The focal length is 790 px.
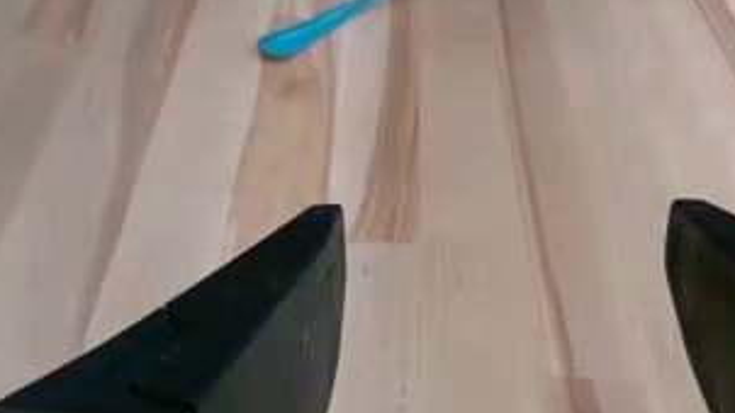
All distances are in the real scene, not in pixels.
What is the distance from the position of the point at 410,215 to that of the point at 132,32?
0.20 m

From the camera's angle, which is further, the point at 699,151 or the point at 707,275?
the point at 699,151

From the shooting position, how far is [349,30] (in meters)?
0.47

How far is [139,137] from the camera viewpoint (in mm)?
394

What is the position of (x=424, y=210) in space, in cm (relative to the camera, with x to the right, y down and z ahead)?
(2.8, 0.1, 37.5)

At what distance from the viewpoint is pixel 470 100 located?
0.43m

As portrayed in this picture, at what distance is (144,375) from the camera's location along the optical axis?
0.07 metres

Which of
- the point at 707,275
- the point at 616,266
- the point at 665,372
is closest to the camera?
the point at 707,275

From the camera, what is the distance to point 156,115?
40.5 cm

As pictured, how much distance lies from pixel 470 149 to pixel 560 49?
0.11 metres

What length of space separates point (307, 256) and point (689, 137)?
38.1cm

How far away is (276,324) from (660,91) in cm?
42.0

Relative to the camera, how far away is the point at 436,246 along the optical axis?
1.184 ft

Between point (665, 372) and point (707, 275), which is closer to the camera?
point (707, 275)

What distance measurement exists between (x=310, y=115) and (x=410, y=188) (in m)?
0.07

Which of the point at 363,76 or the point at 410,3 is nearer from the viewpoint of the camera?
the point at 363,76

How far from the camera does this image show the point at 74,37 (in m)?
0.44

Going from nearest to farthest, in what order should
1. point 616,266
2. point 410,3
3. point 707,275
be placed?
point 707,275, point 616,266, point 410,3

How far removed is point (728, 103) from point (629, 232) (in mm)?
135

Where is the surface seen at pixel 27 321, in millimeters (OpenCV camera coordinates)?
(-128, 43, 324)

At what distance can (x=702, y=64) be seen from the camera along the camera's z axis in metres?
0.47

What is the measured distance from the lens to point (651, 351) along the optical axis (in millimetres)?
330

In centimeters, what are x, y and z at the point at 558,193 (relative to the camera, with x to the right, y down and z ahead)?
(9.5, -0.7, 38.8)
